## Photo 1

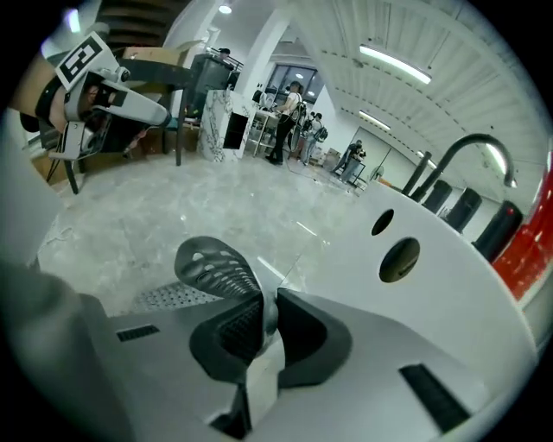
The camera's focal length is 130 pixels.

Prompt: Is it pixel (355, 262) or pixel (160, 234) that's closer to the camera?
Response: pixel (355, 262)

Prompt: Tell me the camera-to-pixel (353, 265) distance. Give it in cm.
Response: 36.9

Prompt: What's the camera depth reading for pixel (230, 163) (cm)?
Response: 149.5

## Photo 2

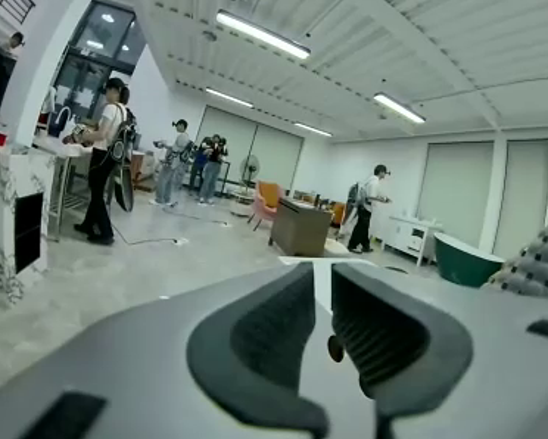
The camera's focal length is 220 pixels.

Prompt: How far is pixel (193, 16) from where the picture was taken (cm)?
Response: 224.8

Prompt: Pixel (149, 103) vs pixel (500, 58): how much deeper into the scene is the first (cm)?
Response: 380.3

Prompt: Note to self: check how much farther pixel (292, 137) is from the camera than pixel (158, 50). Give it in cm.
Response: 237.3

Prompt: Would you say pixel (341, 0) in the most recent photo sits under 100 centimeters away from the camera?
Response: no

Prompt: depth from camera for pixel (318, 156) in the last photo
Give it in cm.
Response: 564.9

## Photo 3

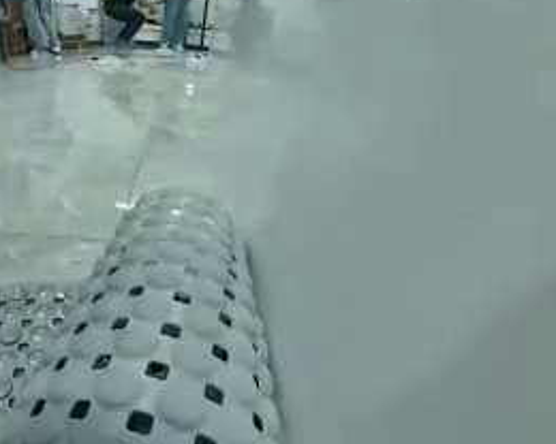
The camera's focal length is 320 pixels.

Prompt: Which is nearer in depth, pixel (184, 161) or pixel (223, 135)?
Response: pixel (184, 161)

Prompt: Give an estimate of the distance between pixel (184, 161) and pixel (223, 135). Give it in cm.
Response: 24.5

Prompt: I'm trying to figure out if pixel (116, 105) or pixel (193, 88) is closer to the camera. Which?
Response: pixel (116, 105)

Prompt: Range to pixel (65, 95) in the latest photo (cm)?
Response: 107.5

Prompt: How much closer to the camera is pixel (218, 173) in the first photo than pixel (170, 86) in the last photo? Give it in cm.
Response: 28.9

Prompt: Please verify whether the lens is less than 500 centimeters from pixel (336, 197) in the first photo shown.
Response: yes

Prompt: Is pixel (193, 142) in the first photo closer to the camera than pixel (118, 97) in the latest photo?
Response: no

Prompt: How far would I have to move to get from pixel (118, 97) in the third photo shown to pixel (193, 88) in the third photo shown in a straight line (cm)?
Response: 44.9

